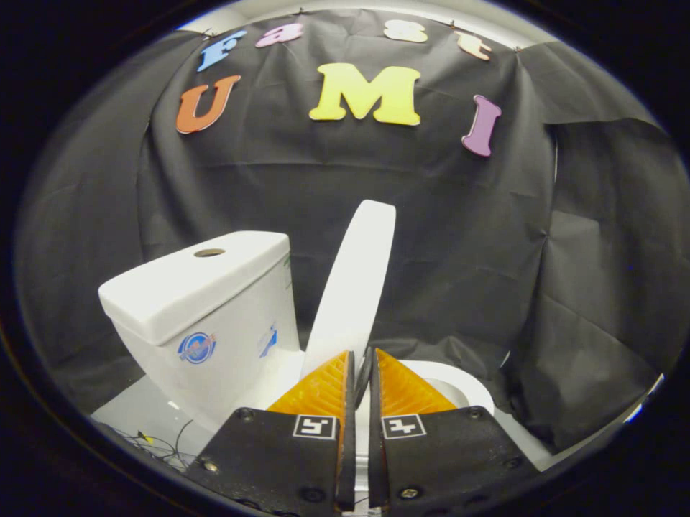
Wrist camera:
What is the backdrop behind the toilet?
Black cloth hung up

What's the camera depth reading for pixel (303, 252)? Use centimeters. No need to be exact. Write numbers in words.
Ninety-four centimetres.

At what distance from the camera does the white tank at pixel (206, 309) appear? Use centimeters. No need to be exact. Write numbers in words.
Twenty centimetres.

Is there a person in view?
No, there is no person in view.

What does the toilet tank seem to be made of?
White glazed ceramic

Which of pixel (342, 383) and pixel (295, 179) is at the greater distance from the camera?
Pixel (295, 179).

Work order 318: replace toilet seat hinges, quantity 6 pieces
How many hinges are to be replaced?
6 pieces

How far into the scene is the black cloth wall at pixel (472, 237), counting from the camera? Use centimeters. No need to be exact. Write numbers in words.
Eighty-six centimetres.

